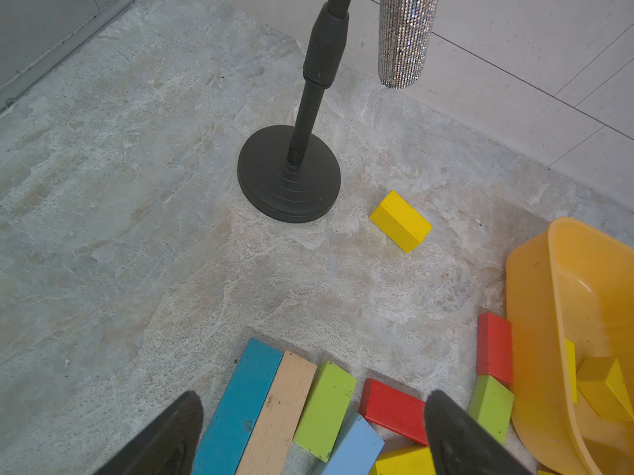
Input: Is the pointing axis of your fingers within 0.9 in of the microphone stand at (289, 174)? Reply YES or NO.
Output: NO
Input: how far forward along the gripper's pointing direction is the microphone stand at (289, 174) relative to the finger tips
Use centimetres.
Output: Roughly 20.8 cm ahead of the tips.
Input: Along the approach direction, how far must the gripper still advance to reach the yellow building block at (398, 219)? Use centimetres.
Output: 19.3 cm ahead.
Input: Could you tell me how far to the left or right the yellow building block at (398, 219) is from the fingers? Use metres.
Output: Roughly 0.085 m right.
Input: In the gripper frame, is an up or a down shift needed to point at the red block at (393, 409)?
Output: Shift down.
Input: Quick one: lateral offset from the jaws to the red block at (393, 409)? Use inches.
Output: Approximately 2.5 in right.
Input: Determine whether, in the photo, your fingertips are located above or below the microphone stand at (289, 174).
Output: In the photo, the fingertips are below the microphone stand at (289, 174).
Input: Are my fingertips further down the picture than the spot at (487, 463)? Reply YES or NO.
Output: NO.
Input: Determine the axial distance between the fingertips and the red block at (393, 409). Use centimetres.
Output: It's 7.3 cm.
